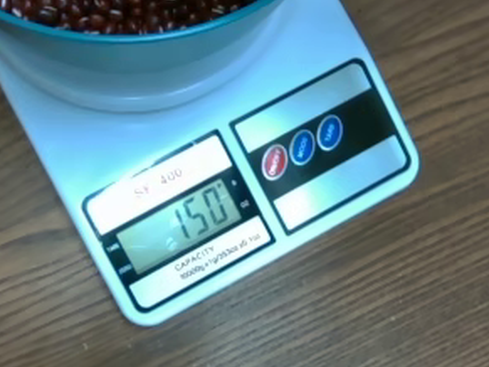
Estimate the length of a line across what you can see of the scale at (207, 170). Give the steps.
True span ≈ 14.9 cm
Edge pixels: (49, 173), (346, 15)
Span in the image = √((346 - 49)² + (173 - 15)²) = 336 px
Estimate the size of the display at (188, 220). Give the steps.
True span ≈ 5.1 cm
Edge pixels: (127, 253), (231, 198)
Span in the image = √((231 - 127)² + (253 - 198)²) = 118 px
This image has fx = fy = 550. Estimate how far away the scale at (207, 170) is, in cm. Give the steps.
Depth = focal length × true span / span in the image = 550 × 14.9 / 336 = 24.4 cm
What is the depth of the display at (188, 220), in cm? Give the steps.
Depth = focal length × true span / span in the image = 550 × 5.1 / 118 = 23.8 cm
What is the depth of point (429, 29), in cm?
26.9
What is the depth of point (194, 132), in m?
0.236
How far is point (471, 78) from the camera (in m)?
0.269
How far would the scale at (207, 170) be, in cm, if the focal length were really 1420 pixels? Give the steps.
Depth = focal length × true span / span in the image = 1420 × 14.9 / 336 = 63.0 cm
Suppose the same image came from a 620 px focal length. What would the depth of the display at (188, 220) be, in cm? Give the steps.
Depth = focal length × true span / span in the image = 620 × 5.1 / 118 = 26.8 cm
